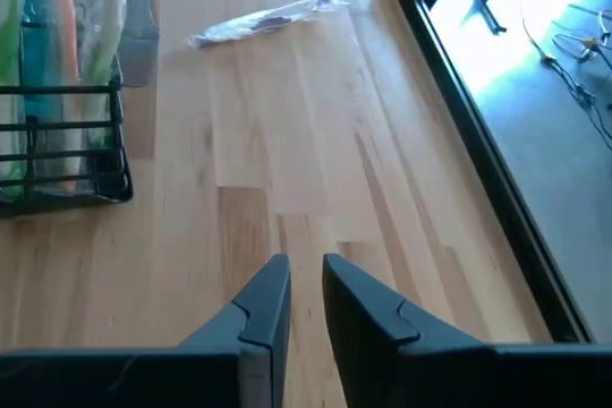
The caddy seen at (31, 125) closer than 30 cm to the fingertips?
Yes
